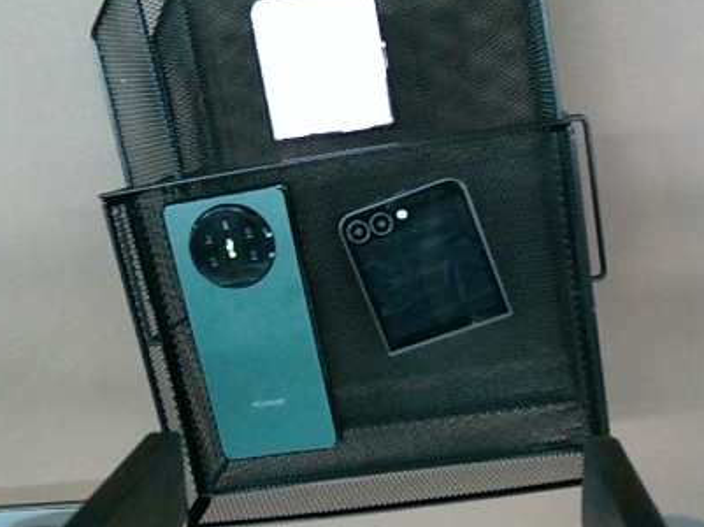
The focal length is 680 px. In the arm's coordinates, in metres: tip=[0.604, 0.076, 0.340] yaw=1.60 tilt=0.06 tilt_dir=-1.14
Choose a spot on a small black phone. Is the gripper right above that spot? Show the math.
Small black phone: at (423, 264)
Spot straight below the gripper: (433, 264)
Offset right in the picture ≈ -0.005 m
Offset up in the picture ≈ 0.000 m
Picture right, in the arm's axes = (cos(yaw), sin(yaw)) = (cos(1.60), sin(1.60)) = (-0.029, 1.000)
Picture up, in the arm's axes = (-sin(yaw), cos(yaw)) = (-1.000, -0.029)
Move = offset right * picture right + offset up * picture up = -0.005 * (-0.029, 1.000) + 0.000 * (-1.000, -0.029) = (0.000, -0.005) m
New position = tip + move = (0.604, 0.076) + (0.000, -0.005) = (0.604, 0.071) m
Length of the move = sqrt(0.000^2 + (-0.005)^2) = 0.005 m
Lined up (within 0.02 m)? 0.005 < 0.02, so yes
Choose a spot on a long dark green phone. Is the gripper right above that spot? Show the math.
Long dark green phone: at (250, 320)
Spot straight below the gripper: (433, 264)
Offset right in the picture ≈ -0.102 m
Offset up in the picture ≈ -0.031 m
Picture right, in the arm's axes = (cos(yaw), sin(yaw)) = (cos(1.60), sin(1.60)) = (-0.029, 1.000)
Picture up, in the arm's axes = (-sin(yaw), cos(yaw)) = (-1.000, -0.029)
Move = offset right * picture right + offset up * picture up = -0.102 * (-0.029, 1.000) + (-0.031) * (-1.000, -0.029) = (0.034, -0.101) m
New position = tip + move = (0.604, 0.076) + (0.034, -0.101) = (0.638, -0.025) m
Length of the move = sqrt(0.034^2 + (-0.101)^2) = 0.107 m
Lined up (within 0.02 m)? 0.107 >= 0.02, so no
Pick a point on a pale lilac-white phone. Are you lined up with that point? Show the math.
Pale lilac-white phone: at (325, 57)
Spot straight below the gripper: (433, 264)
Offset right in the picture ≈ -0.065 m
Offset up in the picture ≈ 0.114 m
Picture right, in the arm's axes = (cos(yaw), sin(yaw)) = (cos(1.60), sin(1.60)) = (-0.029, 1.000)
Picture up, in the arm's axes = (-sin(yaw), cos(yaw)) = (-1.000, -0.029)
Move = offset right * picture right + offset up * picture up = -0.065 * (-0.029, 1.000) + 0.114 * (-1.000, -0.029) = (-0.112, -0.068) m
New position = tip + move = (0.604, 0.076) + (-0.112, -0.068) = (0.492, 0.008) m
Length of the move = sqrt((-0.112)^2 + (-0.068)^2) = 0.131 m
Lined up (within 0.02 m)? 0.131 >= 0.02, so no
